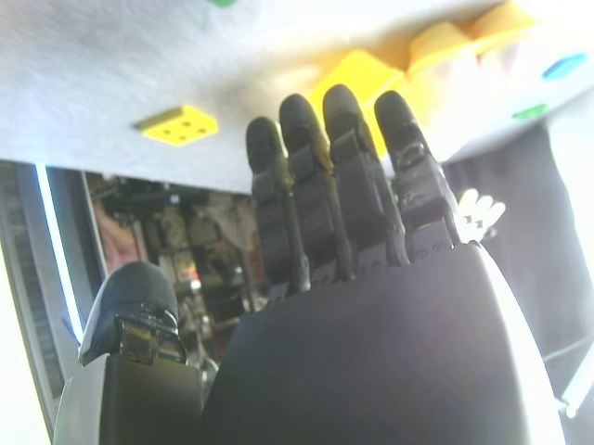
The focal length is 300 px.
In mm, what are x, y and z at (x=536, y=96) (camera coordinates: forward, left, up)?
(420, -305, 195)

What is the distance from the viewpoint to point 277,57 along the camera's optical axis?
190 mm

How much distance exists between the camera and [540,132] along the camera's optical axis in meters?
0.601

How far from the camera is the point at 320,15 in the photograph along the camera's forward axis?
16.4 centimetres

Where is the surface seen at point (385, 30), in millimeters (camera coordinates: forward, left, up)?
(191, -43, 130)

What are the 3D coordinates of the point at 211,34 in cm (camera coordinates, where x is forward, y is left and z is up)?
(15.6, 5.5, 10.4)

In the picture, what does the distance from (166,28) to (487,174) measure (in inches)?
28.76

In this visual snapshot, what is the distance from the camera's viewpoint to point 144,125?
8.82 inches

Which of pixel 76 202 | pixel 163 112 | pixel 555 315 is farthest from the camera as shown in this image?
pixel 555 315

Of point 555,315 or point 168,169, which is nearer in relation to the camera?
point 168,169

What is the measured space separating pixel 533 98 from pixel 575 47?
0.136m

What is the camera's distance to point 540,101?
447 mm

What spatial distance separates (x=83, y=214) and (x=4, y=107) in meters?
0.314

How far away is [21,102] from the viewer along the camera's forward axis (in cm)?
16.5

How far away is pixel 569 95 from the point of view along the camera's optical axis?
450 mm

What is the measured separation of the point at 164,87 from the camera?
190 mm

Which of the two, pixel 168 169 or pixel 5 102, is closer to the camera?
pixel 5 102

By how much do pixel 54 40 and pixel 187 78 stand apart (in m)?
0.067

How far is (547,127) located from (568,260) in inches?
10.11

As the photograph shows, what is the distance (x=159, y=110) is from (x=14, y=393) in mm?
374

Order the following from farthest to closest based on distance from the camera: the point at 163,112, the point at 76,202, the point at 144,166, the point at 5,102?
1. the point at 76,202
2. the point at 144,166
3. the point at 163,112
4. the point at 5,102

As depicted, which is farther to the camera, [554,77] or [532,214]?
[532,214]

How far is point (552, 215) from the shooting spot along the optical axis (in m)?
0.598
